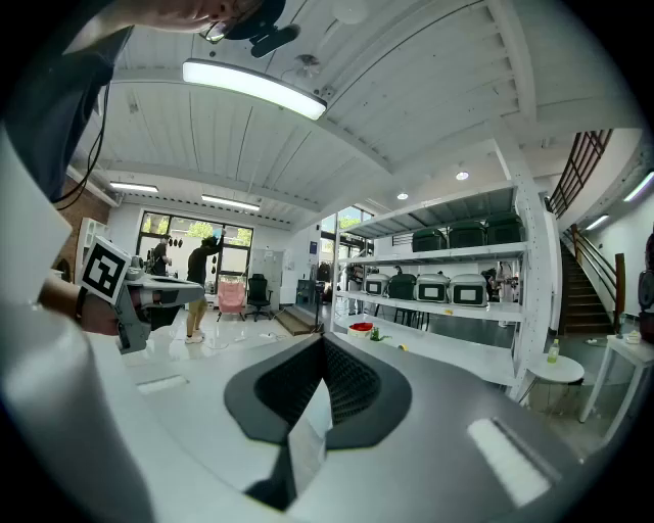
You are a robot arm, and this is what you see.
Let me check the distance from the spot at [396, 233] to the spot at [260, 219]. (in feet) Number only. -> 13.2
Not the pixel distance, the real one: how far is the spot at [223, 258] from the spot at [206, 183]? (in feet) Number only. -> 8.7
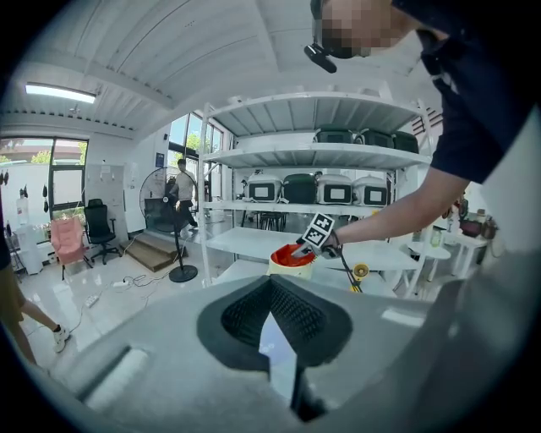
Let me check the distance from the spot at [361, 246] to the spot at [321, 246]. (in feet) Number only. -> 3.4
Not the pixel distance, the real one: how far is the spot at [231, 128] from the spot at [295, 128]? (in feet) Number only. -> 2.4
